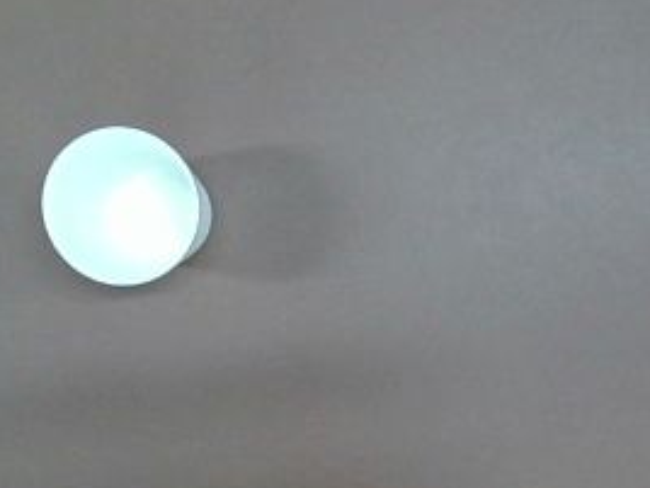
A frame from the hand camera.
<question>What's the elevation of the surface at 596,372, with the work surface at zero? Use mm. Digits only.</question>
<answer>0</answer>
